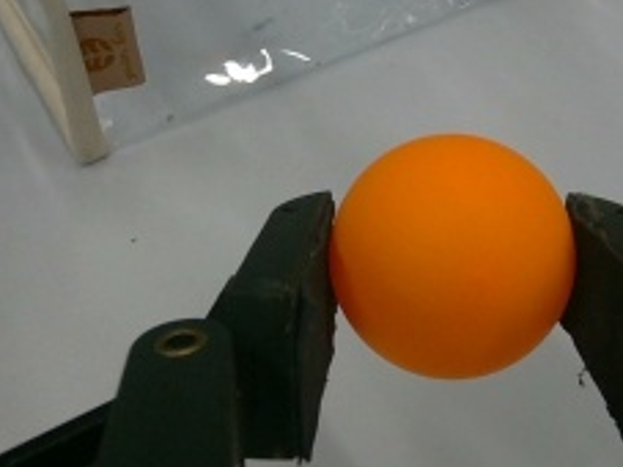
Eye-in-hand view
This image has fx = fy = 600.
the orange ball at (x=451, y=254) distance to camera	6.9 centimeters
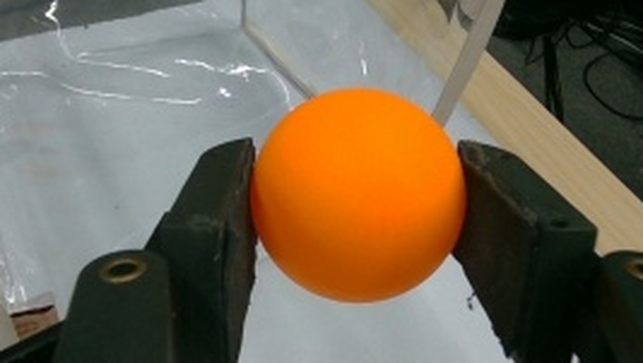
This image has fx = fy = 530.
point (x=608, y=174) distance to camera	44.3 centimeters
